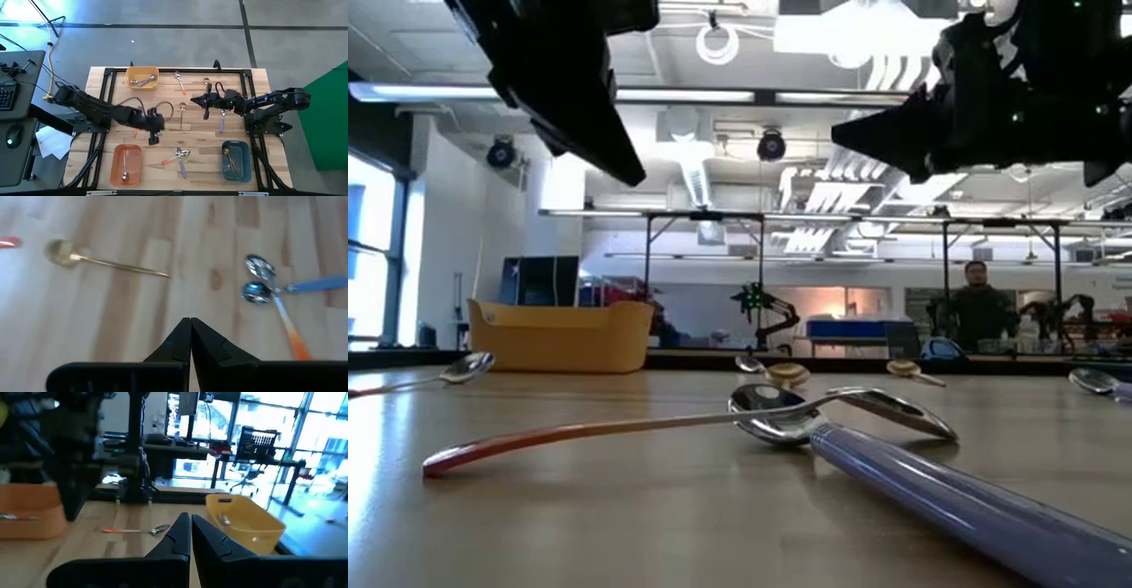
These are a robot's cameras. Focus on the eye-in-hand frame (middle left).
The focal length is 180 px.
> i need the depth for the gold spoon seen at (103, 261)
Answer in inches. Just the number.
10.4
> Measure how far the gold spoon seen at (103, 261) and the lavender-handled spoon seen at (320, 284) are from each other. Answer in inches. Just the number.
12.5
> What is the distance between the spot at (104, 360) and the orange-handled spoon seen at (289, 326), measured point to point (inches)? Just the number.
9.7
> For this image, determine the depth of the orange-handled spoon seen at (289, 326). Answer in inches. Just the number.
9.3
> Is the spot at (30, 342) further away from the camera than the spot at (303, 238)? Answer yes or no.
No.
> How much distance separates the camera from the lavender-handled spoon seen at (320, 284) (inches)? Just the number.
9.8
> What's the distance to the spot at (280, 304) from the camera position (inches)? Just the number.
9.7
